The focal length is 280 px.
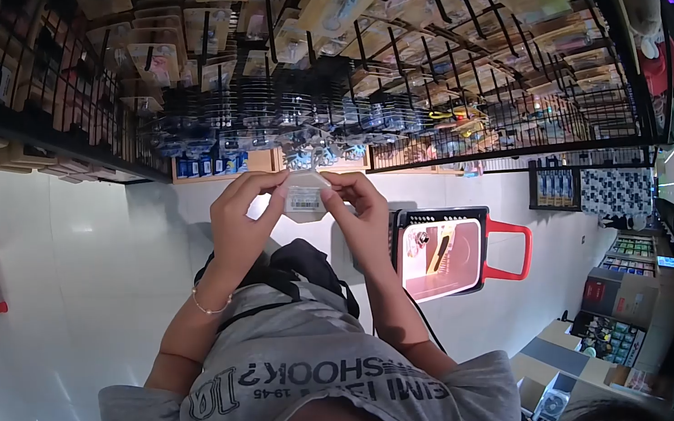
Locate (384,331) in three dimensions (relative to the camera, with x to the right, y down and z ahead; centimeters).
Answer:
(7.2, 17.5, 37.6)

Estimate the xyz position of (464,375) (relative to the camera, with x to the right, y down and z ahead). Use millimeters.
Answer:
(145, 176, 240)

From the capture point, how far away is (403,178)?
1.608 metres

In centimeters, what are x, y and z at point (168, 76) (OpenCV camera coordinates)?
(-25.5, -21.3, 33.8)

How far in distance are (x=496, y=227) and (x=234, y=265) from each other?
1145 mm

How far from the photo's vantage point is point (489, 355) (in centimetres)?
25.4

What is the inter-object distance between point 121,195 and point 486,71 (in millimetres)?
1455

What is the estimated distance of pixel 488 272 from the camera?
111.2 cm

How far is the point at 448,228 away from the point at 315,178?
1070 millimetres

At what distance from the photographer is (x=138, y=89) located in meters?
0.380

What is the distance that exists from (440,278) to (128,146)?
52.28 inches

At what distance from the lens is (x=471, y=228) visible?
3.795 feet

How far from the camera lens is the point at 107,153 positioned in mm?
378

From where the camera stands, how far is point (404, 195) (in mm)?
1687

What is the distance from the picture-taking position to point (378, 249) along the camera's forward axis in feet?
1.015

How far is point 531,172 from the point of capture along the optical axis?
221.9 centimetres
